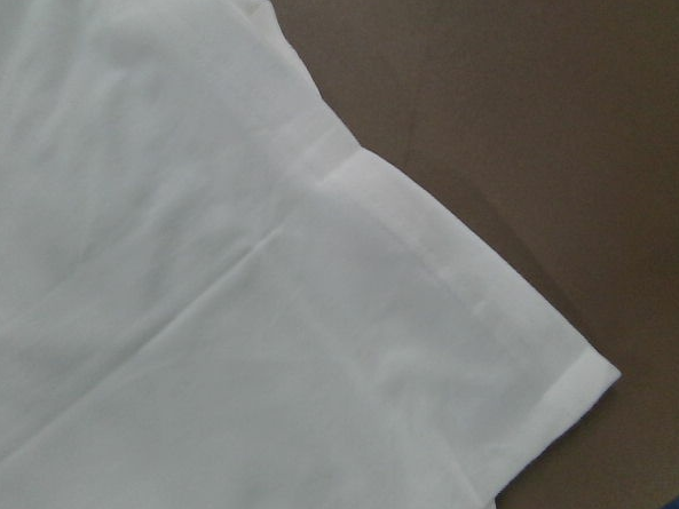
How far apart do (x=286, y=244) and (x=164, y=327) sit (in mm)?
58

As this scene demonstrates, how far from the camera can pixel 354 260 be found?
0.20 metres

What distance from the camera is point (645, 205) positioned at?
7.52 inches

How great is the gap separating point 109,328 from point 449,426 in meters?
0.14

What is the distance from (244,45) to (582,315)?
6.49 inches

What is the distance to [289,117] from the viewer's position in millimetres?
207

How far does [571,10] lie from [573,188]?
0.224ft

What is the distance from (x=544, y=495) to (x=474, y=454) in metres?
0.03

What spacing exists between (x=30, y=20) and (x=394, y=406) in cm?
21.7

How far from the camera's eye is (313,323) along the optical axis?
0.20 m

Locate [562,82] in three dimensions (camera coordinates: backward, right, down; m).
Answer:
(-0.198, 0.084, -0.064)

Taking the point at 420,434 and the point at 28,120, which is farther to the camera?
the point at 28,120

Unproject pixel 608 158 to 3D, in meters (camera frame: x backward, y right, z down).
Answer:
(-0.194, 0.099, -0.035)

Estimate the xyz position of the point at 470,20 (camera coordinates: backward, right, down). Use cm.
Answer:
(-20.3, 5.0, -9.1)

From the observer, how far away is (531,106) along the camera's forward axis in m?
0.20

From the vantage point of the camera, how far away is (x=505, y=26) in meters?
0.20

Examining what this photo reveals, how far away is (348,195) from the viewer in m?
0.20

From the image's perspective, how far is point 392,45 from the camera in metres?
0.21

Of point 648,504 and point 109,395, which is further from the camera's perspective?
point 109,395

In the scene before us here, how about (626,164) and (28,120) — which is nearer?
(626,164)

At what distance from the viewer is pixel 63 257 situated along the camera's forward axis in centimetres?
21.2
